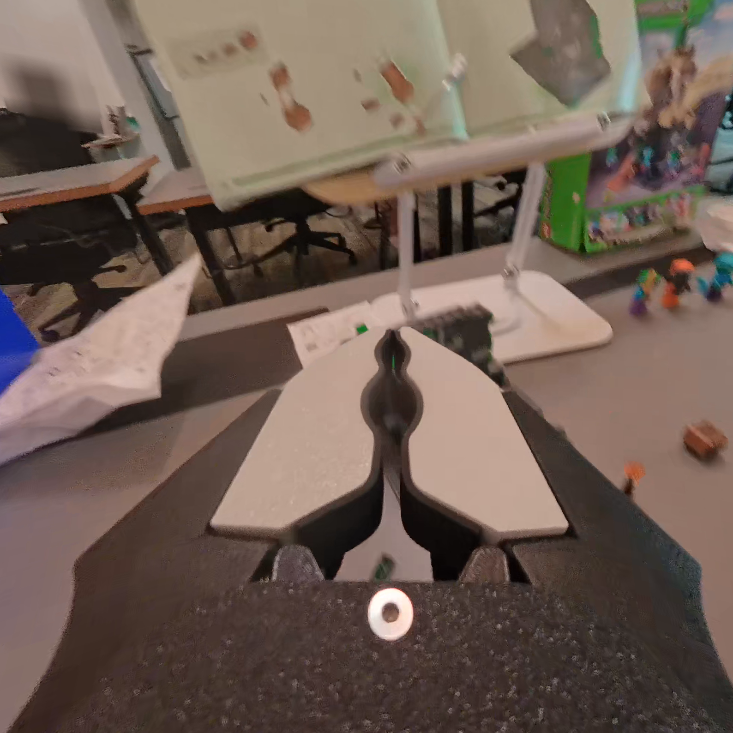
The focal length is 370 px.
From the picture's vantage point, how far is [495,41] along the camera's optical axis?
0.262 m

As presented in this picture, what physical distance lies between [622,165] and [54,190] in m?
1.619

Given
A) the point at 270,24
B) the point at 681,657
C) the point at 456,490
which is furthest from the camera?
the point at 270,24

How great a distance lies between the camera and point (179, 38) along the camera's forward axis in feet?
0.737

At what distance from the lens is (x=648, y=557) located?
2.25 inches

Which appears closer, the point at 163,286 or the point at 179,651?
the point at 179,651

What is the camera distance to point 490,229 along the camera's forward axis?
2485mm

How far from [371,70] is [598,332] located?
292 mm

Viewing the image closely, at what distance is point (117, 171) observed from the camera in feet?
4.974

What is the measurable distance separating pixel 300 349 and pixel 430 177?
21.2 centimetres

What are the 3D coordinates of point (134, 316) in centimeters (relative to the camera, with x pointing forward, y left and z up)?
(37.5, 21.9, 4.8)

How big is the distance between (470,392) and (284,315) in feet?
1.333

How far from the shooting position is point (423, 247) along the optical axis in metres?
2.354

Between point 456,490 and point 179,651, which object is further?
point 456,490

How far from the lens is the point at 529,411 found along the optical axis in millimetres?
87

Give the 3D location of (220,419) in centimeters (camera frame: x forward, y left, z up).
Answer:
(33.8, 12.4, -4.5)

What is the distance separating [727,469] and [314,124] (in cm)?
34.4

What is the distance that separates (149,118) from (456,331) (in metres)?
5.002

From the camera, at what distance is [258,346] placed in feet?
1.392

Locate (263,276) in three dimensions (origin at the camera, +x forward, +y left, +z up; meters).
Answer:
(2.444, 0.644, 0.585)

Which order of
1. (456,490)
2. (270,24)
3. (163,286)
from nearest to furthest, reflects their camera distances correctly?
(456,490) → (270,24) → (163,286)

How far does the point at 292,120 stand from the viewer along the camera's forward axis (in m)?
0.238
